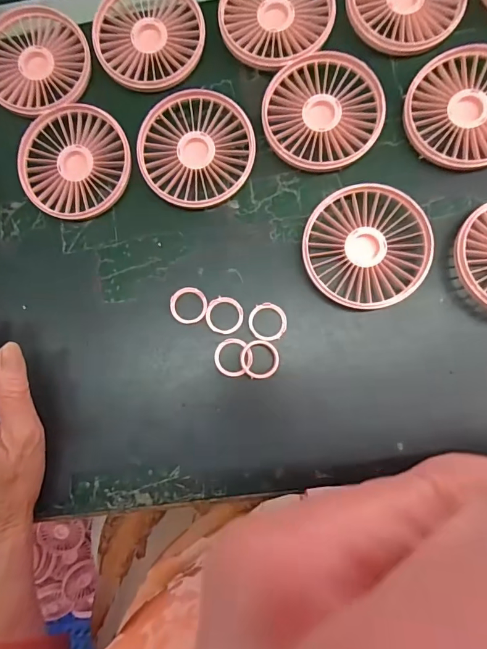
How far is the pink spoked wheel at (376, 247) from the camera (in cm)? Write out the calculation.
Edges: (301, 246), (434, 246)
Physical size ≈ 9.6 cm
Size in pixels = 434 - 301 = 133 px
Focal length ≈ 410 px
Depth = focal length × physical size / size in pixels = 410 × 9.6 / 133 = 29.6 cm
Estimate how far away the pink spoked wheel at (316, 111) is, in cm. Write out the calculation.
Edges: (261, 111), (386, 111)
Physical size ≈ 9.5 cm
Size in pixels = 386 - 261 = 125 px
Depth = focal length × physical size / size in pixels = 410 × 9.5 / 125 = 31.2 cm
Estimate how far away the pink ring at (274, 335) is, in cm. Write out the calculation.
Edges: (267, 302), (267, 341)
Physical size ≈ 2.9 cm
Size in pixels = 341 - 302 = 39 px
Depth = focal length × physical size / size in pixels = 410 × 2.9 / 39 = 30.5 cm
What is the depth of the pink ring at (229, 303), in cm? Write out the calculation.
Edges: (205, 316), (243, 316)
Physical size ≈ 2.9 cm
Size in pixels = 243 - 205 = 38 px
Depth = focal length × physical size / size in pixels = 410 × 2.9 / 38 = 31.3 cm
